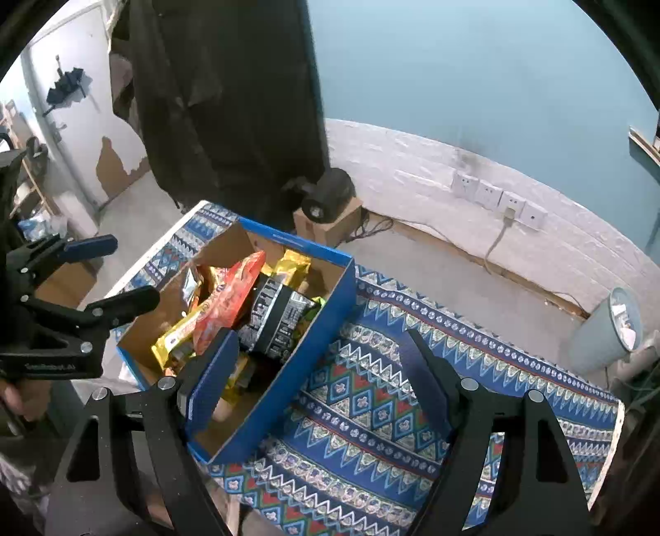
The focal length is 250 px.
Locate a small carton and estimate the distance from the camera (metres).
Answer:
[340,230], 0.966 metres

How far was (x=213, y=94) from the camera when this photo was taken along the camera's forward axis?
48.7 centimetres

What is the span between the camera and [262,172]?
0.764m

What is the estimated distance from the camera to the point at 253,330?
10.17 inches

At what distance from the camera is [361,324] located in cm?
37.3

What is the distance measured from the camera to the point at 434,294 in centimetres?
83.4

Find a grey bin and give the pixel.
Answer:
[606, 334]

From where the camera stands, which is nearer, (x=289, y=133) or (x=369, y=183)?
(x=289, y=133)

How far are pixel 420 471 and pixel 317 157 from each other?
3.248 ft

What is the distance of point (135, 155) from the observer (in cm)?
176.1

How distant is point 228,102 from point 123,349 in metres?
0.610

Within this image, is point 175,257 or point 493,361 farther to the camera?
point 175,257

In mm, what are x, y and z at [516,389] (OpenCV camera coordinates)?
(302, 188, 270)

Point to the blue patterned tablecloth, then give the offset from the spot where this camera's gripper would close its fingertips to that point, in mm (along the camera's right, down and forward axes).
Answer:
(392, 412), offset (97, 160, 163)

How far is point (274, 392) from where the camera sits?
245mm

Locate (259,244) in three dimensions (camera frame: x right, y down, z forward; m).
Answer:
(-0.107, -0.041, 0.438)

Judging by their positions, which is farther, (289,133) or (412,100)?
(289,133)

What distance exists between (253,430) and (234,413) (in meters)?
0.097

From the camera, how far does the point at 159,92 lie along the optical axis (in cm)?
46.3

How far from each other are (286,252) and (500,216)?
736 millimetres
